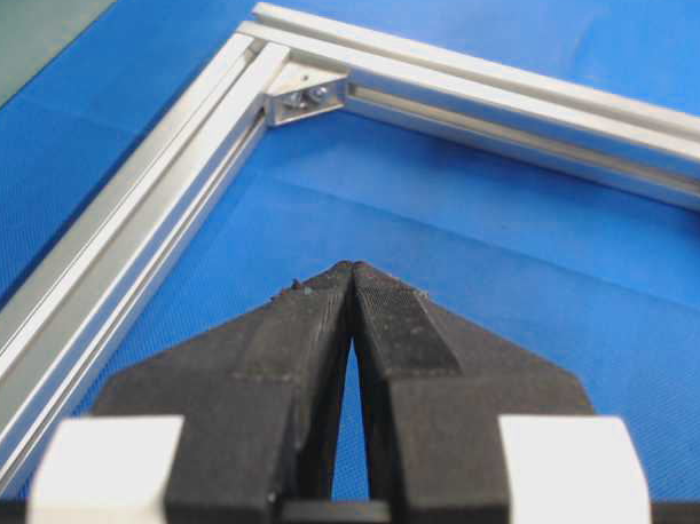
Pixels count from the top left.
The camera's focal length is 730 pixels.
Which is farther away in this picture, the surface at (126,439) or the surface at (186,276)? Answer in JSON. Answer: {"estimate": "surface at (186,276)"}
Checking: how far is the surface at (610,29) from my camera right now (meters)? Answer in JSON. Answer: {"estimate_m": 0.400}
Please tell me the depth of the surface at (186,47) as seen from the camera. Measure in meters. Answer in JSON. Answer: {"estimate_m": 0.373}
